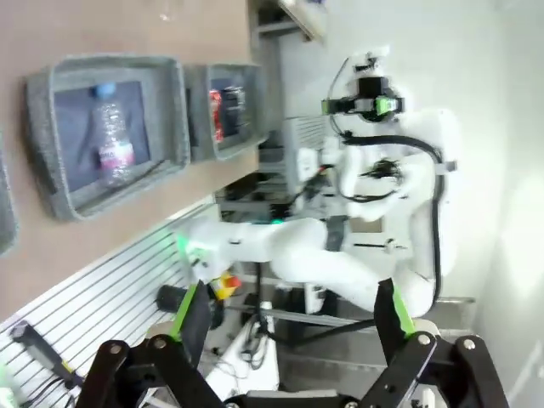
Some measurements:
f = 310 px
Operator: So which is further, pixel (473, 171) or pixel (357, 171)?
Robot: pixel (473, 171)
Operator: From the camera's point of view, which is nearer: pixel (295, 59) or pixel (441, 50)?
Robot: pixel (441, 50)
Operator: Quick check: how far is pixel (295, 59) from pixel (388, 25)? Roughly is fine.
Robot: 1.2 metres
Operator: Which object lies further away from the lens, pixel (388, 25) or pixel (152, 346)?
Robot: pixel (388, 25)
